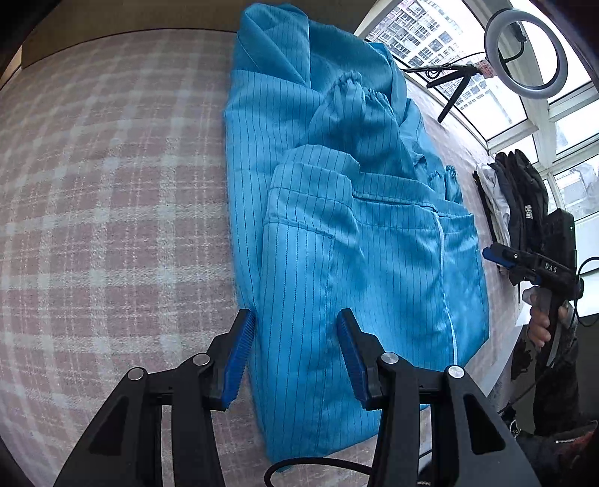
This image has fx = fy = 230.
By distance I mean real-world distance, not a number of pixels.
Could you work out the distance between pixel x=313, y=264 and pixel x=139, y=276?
11.5 cm
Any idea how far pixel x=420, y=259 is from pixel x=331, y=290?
9.1 cm
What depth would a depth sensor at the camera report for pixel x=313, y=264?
11.8 cm
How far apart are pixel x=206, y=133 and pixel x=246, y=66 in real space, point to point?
7.6 cm
